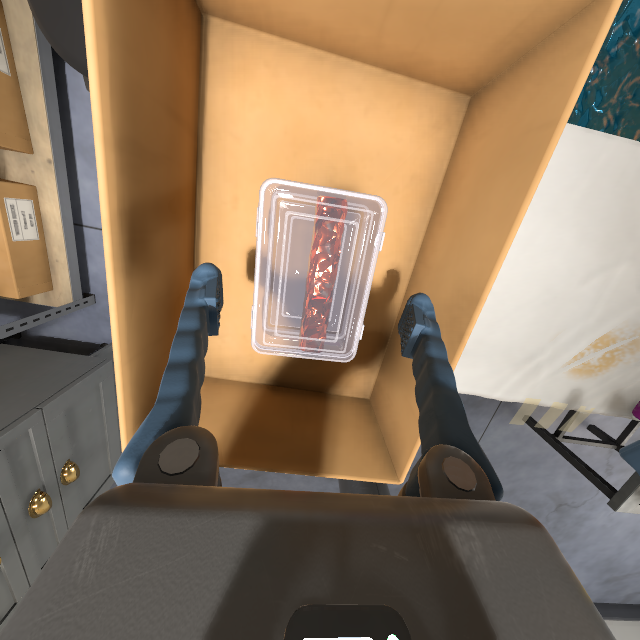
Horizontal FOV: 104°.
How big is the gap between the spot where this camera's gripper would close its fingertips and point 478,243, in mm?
123

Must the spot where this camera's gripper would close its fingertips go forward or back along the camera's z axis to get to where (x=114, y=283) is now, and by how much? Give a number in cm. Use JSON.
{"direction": "back", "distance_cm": 2.4}

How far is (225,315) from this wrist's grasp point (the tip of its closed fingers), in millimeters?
148

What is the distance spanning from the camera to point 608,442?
1.284 meters

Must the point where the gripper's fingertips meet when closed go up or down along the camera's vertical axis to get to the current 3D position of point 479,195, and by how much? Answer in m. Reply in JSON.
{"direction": "up", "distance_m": 0.078}

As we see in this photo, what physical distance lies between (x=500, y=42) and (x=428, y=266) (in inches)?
5.94

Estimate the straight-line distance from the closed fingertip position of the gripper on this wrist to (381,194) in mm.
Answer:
143

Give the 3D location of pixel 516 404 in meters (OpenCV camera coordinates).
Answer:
(1.045, 0.450, 1.330)

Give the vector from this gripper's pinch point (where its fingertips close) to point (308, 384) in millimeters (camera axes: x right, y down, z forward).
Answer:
(-12, 98, 144)

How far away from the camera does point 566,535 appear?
1.789m

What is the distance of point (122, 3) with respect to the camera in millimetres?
123

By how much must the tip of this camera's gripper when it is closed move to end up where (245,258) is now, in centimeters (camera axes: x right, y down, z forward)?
(-7.5, -4.9, 8.4)

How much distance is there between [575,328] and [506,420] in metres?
1.371

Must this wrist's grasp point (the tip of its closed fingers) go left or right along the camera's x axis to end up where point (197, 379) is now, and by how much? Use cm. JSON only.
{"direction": "left", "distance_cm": 4.2}

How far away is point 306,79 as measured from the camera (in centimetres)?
21.1

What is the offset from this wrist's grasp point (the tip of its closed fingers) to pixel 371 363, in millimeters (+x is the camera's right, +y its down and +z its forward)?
(67, 70, 138)

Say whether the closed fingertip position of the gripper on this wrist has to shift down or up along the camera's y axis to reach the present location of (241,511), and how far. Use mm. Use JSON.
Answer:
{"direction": "down", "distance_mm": 52}

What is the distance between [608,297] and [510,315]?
119 mm

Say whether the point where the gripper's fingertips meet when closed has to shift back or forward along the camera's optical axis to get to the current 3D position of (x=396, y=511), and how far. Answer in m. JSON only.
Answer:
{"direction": "back", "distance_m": 0.124}

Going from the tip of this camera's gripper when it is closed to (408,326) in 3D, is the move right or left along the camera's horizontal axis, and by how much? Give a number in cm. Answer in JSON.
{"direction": "right", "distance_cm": 5.8}
